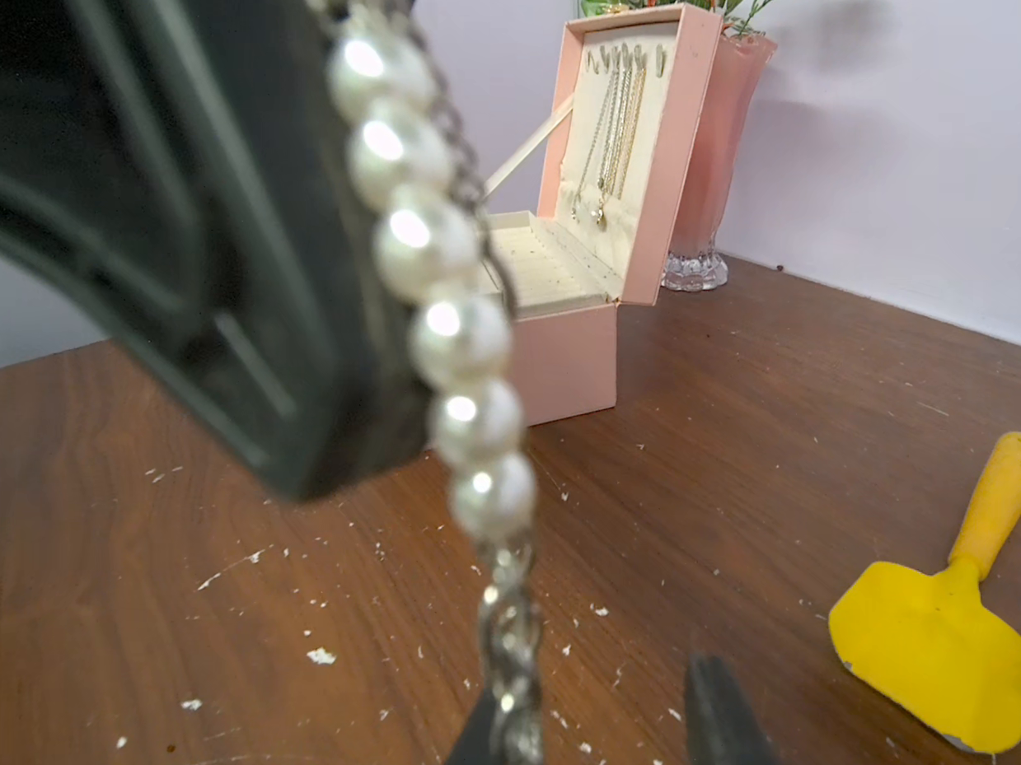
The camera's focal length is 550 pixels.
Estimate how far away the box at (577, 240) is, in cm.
39.0
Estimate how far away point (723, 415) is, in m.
0.419
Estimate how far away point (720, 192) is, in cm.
58.2
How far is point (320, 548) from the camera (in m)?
0.311
